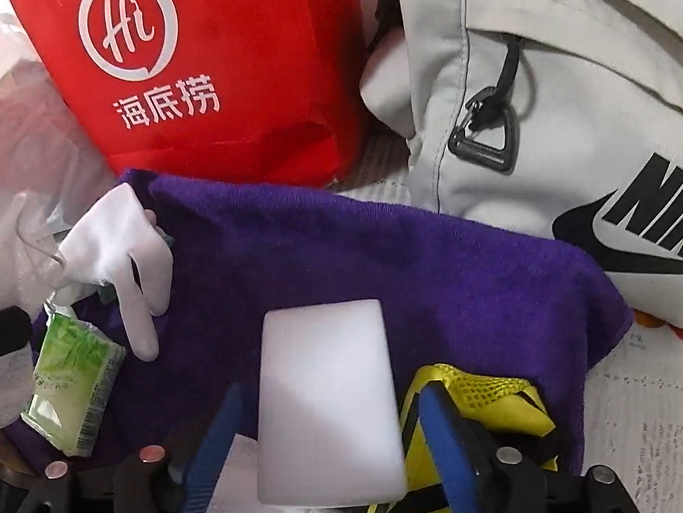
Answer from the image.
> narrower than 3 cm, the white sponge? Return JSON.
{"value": false}
